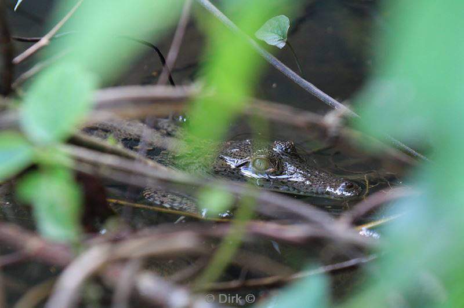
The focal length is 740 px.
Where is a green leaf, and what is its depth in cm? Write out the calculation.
Location: (57, 103)
Endpoints: (31, 139), (82, 68)
Apparent size = sqrt((82 - 31)^2 + (139 - 68)^2) = 87 px
Physical size: about 4.5 cm
Distance from the camera = focal length * physical size / apparent size = 740 * 4.5 / 87 = 38.3 cm
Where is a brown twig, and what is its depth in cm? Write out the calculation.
Location: (285, 279)
Endpoints: (203, 289), (376, 256)
Apparent size = sqrt((376 - 203)^2 + (289 - 256)^2) = 176 px
Physical size: about 12.1 cm
Distance from the camera = focal length * physical size / apparent size = 740 * 12.1 / 176 = 50.9 cm
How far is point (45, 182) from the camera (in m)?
0.399
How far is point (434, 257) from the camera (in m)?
0.310
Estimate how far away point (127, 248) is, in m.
0.442
